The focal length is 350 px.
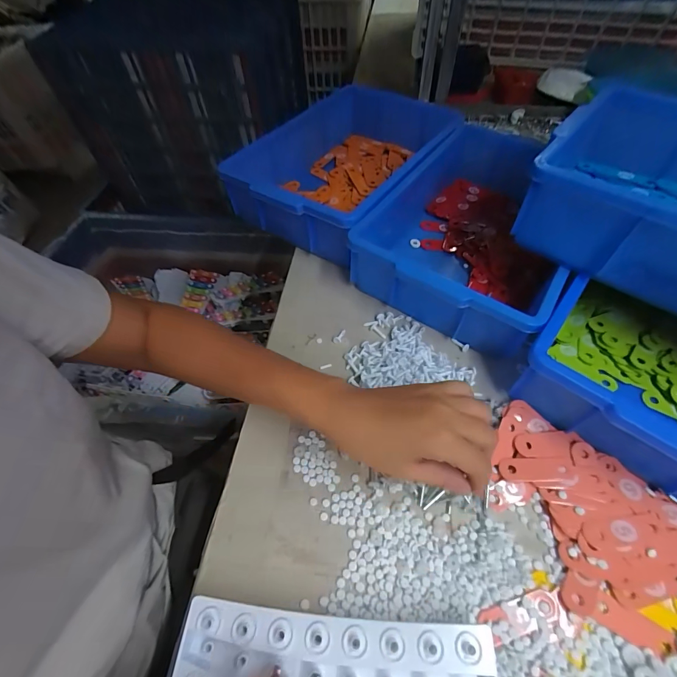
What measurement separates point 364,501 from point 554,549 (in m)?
0.177

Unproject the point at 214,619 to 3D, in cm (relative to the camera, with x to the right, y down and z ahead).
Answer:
(-9.3, 21.2, 26.5)

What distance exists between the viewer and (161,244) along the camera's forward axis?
1.117 metres

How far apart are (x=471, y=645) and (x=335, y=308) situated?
14.43 inches

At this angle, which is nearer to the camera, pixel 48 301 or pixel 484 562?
pixel 48 301

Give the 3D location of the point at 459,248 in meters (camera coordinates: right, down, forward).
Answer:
(0.194, -0.145, 0.562)

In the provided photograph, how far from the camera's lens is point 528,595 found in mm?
295

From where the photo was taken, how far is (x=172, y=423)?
2.277ft

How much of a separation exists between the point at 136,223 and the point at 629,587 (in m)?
1.293

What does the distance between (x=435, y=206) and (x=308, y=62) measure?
86.6 centimetres

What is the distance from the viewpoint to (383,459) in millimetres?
279

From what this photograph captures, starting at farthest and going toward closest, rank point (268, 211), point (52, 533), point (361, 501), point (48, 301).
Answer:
1. point (268, 211)
2. point (361, 501)
3. point (48, 301)
4. point (52, 533)

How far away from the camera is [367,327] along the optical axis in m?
0.467

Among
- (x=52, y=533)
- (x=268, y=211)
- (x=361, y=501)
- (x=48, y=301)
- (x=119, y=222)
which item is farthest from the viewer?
(x=119, y=222)

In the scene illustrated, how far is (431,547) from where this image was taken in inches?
12.57

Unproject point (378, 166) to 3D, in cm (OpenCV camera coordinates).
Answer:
(7.7, -32.7, 66.9)

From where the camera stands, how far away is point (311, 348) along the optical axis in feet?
1.496

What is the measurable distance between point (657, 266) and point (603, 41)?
3.336ft

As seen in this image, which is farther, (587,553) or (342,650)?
(587,553)

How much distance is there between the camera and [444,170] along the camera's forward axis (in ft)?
1.978

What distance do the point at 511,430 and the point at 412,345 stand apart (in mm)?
143

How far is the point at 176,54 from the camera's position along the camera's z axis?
2.665ft

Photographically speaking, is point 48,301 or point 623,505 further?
point 623,505
